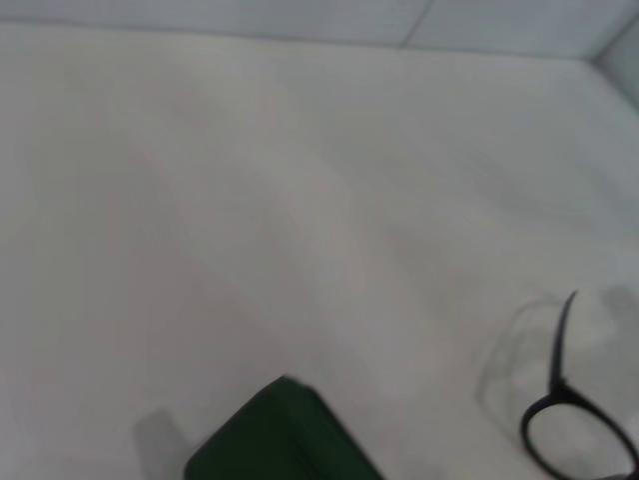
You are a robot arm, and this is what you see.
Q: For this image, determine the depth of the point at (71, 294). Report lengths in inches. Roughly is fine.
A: Looks like 11 in.
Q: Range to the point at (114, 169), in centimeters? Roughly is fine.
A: 33 cm from the camera.
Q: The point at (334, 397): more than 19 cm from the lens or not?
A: Yes.
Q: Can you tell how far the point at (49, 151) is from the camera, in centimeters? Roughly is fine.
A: About 32 cm.
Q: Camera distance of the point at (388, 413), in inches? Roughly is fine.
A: It's roughly 13 in from the lens.
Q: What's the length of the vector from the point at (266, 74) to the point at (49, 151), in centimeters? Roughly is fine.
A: Close to 18 cm.
